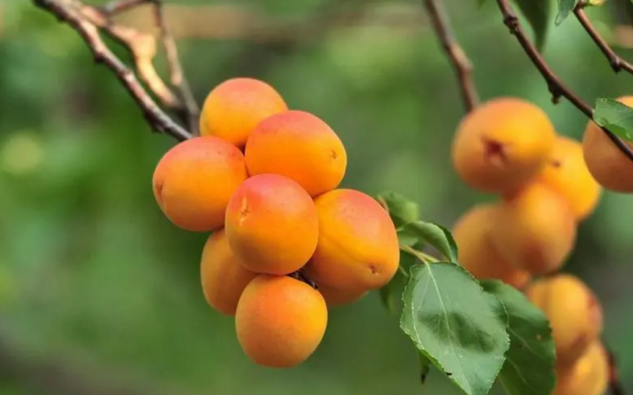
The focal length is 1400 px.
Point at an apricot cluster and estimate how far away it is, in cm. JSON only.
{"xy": [274, 219], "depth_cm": 57.9}
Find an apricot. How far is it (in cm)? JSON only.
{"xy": [298, 151], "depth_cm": 60.2}
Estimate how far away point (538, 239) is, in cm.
74.0
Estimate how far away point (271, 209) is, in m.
0.576
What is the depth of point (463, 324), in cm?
59.9
